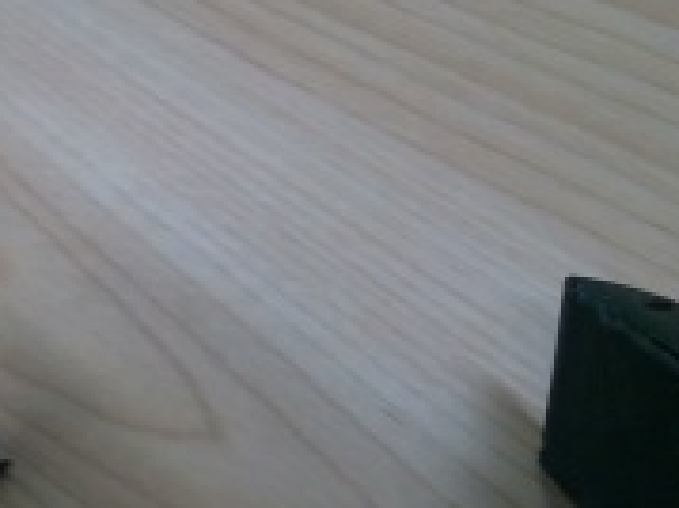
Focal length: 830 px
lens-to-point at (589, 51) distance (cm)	15.0
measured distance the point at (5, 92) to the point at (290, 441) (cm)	7.2
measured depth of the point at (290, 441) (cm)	10.8
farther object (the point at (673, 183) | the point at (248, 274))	point at (673, 183)
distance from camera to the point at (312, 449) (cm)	10.8
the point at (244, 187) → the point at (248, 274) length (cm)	1.5
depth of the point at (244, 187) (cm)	12.6
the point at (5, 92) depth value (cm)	12.7
